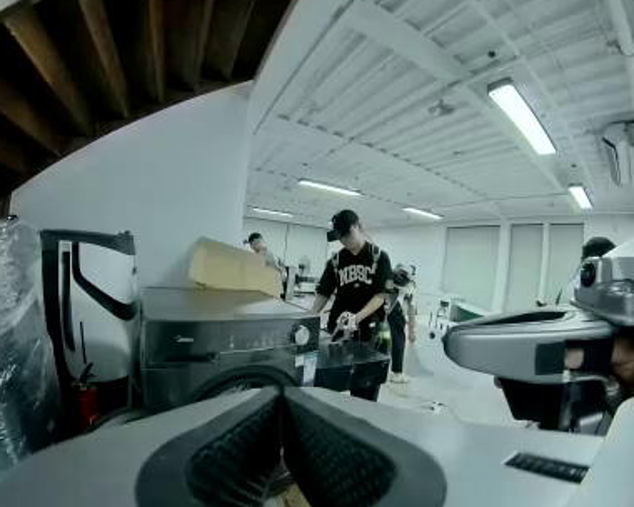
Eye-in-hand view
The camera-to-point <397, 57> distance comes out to 1.62 m.
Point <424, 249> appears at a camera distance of 6.35 m.
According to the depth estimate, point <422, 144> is 2.98 m from the camera.
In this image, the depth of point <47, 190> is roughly 1.11 m.
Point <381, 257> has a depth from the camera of 1.69 m.
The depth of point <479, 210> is 5.05 m.
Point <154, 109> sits 1.43 m from the camera.
